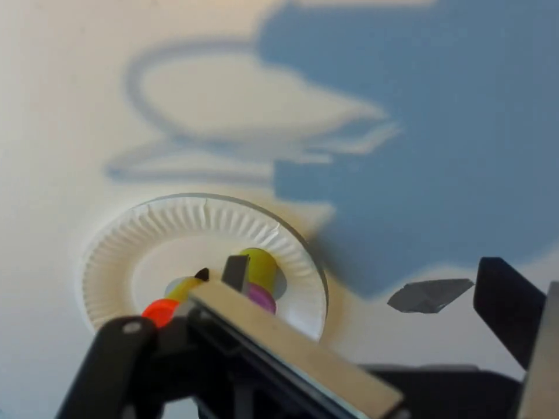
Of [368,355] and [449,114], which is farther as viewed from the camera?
[368,355]

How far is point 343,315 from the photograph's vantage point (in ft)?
1.321

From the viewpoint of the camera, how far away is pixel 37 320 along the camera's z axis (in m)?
0.427

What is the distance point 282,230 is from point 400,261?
0.108 metres

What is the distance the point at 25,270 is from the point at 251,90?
0.273m

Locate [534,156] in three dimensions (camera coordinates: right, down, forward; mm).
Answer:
(187, -39, 312)

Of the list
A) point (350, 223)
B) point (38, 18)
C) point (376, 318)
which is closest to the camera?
point (38, 18)

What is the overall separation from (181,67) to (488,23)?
20.2 centimetres

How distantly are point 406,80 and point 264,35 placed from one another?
10.0cm

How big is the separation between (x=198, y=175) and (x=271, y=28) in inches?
4.80

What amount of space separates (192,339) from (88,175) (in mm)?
274

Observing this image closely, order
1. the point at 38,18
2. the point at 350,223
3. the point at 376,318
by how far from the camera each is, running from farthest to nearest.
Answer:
the point at 376,318, the point at 350,223, the point at 38,18

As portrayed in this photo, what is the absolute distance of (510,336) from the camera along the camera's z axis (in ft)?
0.456

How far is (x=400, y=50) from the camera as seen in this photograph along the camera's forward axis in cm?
28.1

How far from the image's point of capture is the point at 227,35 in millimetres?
282

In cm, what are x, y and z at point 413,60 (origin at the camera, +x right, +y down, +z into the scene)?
(8.9, -9.9, 28.3)

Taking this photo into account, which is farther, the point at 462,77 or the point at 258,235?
the point at 258,235

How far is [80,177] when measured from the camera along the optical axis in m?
0.343

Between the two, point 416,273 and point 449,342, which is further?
point 449,342

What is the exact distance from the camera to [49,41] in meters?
0.291

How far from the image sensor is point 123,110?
0.312 meters

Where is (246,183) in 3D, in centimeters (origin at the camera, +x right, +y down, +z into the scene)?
(-2.6, -2.0, 33.8)

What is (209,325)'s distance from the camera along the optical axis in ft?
0.349
